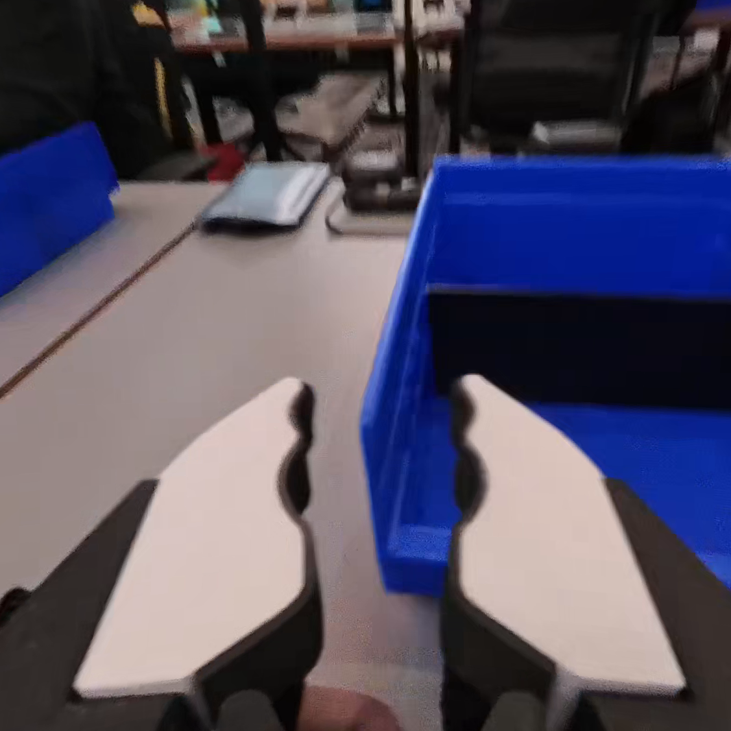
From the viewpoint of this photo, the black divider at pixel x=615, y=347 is twenty-eight centimetres away.
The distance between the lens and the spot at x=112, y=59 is ninety-nine centimetres.
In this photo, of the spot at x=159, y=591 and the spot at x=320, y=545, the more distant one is the spot at x=320, y=545.
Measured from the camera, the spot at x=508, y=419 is eleven centimetres away.
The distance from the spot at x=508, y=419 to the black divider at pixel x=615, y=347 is twenty centimetres.
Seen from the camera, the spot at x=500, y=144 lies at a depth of one hundred seventy-eight centimetres.
